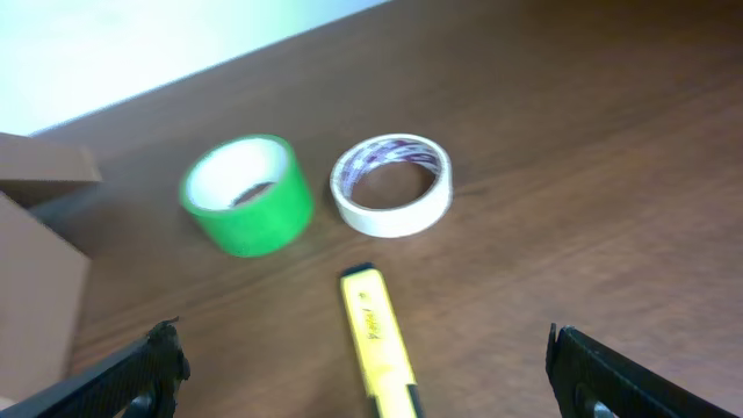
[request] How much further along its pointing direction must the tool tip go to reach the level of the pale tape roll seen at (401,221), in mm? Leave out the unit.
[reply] 166
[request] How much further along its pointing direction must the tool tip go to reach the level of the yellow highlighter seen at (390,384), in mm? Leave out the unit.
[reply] 67
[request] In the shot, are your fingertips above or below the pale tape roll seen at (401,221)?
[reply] Below
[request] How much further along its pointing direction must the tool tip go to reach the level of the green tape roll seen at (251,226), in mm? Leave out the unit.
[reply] 165
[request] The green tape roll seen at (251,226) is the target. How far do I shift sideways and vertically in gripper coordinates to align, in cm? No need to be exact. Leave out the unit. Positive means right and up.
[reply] -8, -5
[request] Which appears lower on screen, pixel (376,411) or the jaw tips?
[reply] Pixel (376,411)
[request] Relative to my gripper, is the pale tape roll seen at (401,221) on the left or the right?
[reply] right
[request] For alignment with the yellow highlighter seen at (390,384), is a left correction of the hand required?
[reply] No
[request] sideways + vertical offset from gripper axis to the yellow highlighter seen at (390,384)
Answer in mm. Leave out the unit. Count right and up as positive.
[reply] 11, -93
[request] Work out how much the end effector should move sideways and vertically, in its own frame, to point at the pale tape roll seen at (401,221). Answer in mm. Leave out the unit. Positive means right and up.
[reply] 22, -48
